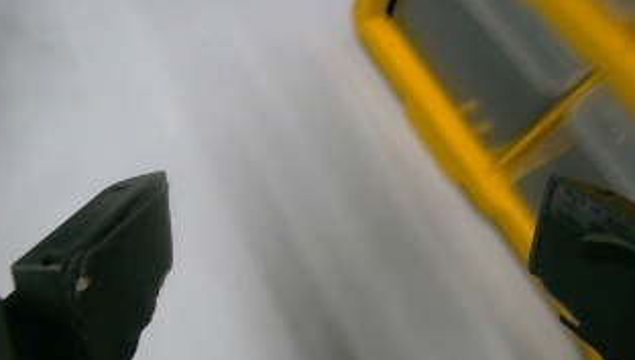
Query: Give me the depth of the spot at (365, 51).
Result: approx. 0.296 meters
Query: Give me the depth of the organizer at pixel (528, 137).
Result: approx. 0.209 meters
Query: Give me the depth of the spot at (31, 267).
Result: approx. 0.061 meters
